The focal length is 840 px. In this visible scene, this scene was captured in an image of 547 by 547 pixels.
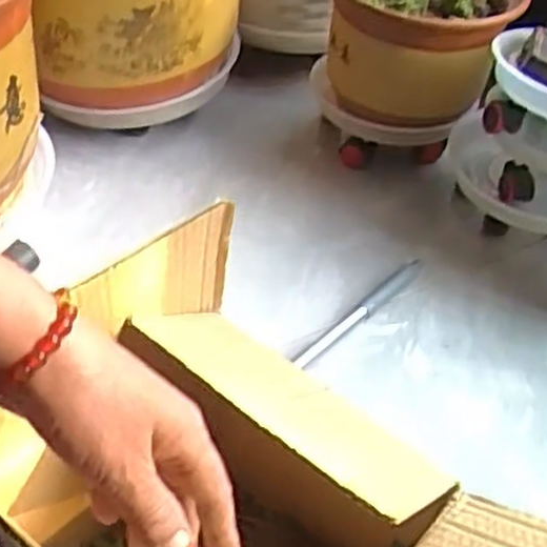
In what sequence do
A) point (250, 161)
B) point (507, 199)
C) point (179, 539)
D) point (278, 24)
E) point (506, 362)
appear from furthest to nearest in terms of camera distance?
point (278, 24), point (250, 161), point (507, 199), point (506, 362), point (179, 539)

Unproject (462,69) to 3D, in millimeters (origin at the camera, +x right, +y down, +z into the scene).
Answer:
(251, -271, 1128)

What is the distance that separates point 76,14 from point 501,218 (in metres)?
0.608

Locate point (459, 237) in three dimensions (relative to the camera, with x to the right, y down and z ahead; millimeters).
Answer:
(262, -51, 1200)

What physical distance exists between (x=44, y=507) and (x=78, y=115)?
72.6 centimetres

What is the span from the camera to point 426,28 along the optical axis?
108.1 cm

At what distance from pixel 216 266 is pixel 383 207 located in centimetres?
64.3

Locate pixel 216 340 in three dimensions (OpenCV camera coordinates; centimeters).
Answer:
(-4.3, 5.0, 62.1)

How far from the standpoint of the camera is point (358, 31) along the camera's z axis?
112.5cm

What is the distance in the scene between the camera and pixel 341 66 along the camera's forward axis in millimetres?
1160

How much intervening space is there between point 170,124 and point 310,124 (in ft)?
0.703

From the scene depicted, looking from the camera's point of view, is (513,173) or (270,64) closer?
(513,173)

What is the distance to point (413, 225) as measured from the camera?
1.220 m

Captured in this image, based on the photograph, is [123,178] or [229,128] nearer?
[123,178]

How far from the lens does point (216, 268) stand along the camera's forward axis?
628mm

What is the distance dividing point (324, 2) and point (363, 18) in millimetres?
250

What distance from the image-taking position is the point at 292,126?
1286mm

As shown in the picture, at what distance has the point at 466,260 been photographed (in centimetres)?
111.1

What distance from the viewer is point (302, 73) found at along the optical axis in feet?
4.699

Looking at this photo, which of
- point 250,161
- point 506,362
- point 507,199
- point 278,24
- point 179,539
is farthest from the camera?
point 278,24

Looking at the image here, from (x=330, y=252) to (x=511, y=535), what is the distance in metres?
0.625

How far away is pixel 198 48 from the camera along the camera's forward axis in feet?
3.645

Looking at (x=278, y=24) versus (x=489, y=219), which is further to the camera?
(x=278, y=24)
